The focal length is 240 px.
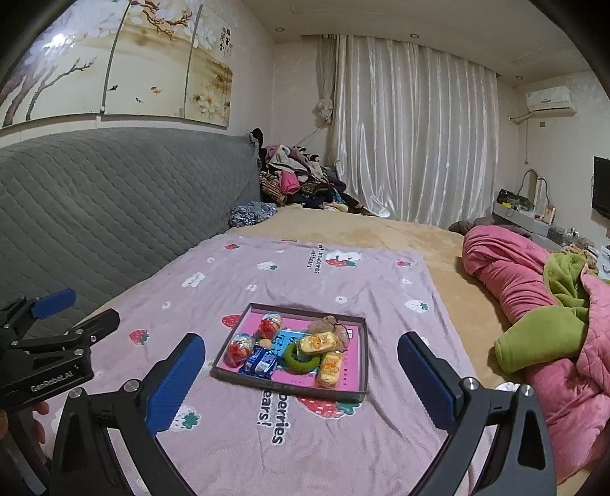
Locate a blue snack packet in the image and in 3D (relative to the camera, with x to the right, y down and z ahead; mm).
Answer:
[261,362], at (-83, 190, 434)

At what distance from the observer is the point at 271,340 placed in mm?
512

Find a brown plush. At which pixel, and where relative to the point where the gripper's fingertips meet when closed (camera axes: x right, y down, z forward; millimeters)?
(324, 324), offset (47, 94, 386)

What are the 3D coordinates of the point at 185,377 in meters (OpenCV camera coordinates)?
(-0.052, 0.049, 0.085)

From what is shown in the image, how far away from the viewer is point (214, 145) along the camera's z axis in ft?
4.07

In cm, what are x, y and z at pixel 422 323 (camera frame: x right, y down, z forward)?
(32.8, 15.6, 57.5)

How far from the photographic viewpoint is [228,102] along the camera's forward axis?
150.0 cm

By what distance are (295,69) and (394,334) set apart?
3.10 m

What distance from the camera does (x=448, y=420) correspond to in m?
0.06

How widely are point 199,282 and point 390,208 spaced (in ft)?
7.34

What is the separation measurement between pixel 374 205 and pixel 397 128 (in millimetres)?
956

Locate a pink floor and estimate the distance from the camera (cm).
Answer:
[350, 365], 46.3 cm

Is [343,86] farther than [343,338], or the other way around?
[343,86]

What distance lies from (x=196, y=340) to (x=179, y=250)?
1004 mm

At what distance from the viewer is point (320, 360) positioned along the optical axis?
465mm

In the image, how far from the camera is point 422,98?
1914mm

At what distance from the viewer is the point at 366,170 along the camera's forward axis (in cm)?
235.7

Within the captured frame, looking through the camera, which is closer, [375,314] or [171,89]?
[375,314]

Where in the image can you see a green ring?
[295, 361]

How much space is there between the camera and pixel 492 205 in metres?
2.25

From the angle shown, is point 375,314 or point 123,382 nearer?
point 123,382
